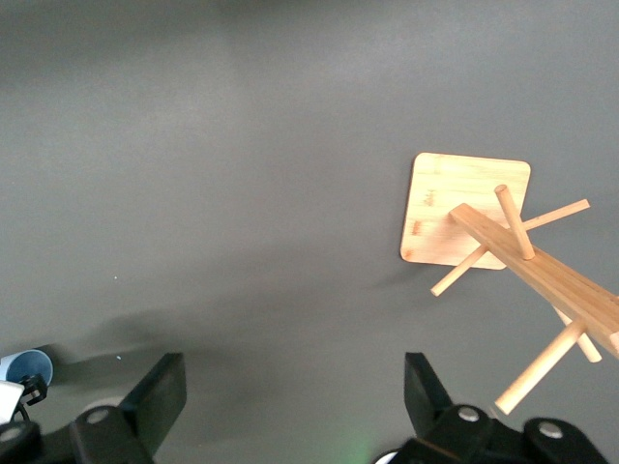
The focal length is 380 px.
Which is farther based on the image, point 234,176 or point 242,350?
point 242,350

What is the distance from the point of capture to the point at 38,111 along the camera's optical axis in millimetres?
537

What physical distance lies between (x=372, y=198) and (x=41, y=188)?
1.656 ft

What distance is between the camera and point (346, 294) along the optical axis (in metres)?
0.592

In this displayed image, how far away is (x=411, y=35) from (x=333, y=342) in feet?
1.539

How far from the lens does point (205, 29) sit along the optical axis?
496 millimetres

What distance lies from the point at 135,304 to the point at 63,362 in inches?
7.39

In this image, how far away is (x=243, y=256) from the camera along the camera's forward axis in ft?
1.912

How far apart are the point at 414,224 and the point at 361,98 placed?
195 millimetres

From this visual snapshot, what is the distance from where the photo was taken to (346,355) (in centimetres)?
62.3

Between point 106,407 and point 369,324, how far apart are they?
525 millimetres

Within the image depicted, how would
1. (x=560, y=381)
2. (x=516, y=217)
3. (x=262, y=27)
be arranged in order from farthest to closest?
(x=560, y=381), (x=262, y=27), (x=516, y=217)

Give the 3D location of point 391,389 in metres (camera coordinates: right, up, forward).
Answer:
(0.135, -0.266, 0.637)

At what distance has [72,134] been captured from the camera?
54.4 cm

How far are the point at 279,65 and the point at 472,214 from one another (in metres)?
0.325

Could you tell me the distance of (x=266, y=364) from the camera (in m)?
0.635

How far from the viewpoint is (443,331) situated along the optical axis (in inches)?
23.72

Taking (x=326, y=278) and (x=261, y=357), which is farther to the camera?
(x=261, y=357)

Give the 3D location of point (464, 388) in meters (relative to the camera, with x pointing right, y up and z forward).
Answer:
(0.258, -0.262, 0.630)

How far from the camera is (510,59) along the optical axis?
0.488 meters

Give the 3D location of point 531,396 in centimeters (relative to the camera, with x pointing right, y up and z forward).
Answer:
(37.2, -27.7, 62.8)

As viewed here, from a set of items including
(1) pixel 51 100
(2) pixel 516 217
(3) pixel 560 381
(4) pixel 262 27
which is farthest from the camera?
(3) pixel 560 381

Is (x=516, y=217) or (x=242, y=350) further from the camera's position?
(x=242, y=350)
